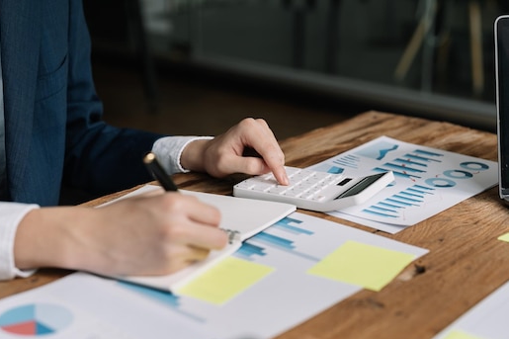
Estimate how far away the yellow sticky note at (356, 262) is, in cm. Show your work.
Opposite edges: (309, 272), (415, 258)
True size ~ 12.2 cm
Apparent size = sqrt((415 - 309)**2 + (272 - 258)**2) = 107 px
Focal length ~ 740 px
Distance from the camera = focal length * true size / apparent size = 740 * 12.2 / 107 = 84.4 cm
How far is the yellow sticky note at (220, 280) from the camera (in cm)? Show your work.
Opposite edges: (179, 293), (272, 269)
True size ~ 10.4 cm
Apparent size = sqrt((272 - 179)**2 + (293 - 269)**2) = 96 px
Distance from the camera = focal length * true size / apparent size = 740 * 10.4 / 96 = 80.2 cm
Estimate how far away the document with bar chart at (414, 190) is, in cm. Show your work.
Opposite edges: (330, 215), (469, 156)
True size ~ 23.1 cm
Apparent size = sqrt((469 - 330)**2 + (215 - 156)**2) = 151 px
Distance from the camera = focal length * true size / apparent size = 740 * 23.1 / 151 = 113.2 cm
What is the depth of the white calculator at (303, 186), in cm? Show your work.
Opposite edges: (234, 186), (379, 192)
True size ~ 20.4 cm
Apparent size = sqrt((379 - 234)**2 + (192 - 186)**2) = 145 px
Distance from the camera = focal length * true size / apparent size = 740 * 20.4 / 145 = 104.1 cm
